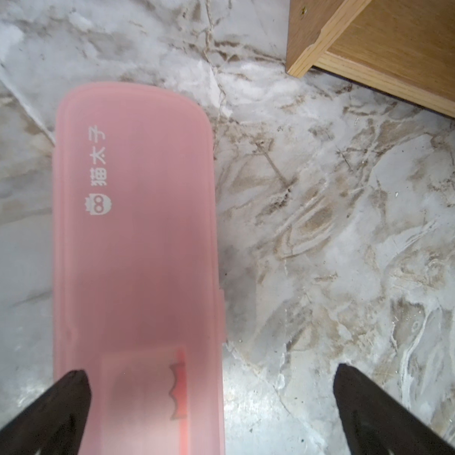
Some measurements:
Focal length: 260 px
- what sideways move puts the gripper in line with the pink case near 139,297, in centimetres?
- Left by 3.3 cm
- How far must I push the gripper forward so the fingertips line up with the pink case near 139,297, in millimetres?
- 30 mm
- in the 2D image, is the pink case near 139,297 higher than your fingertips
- Yes
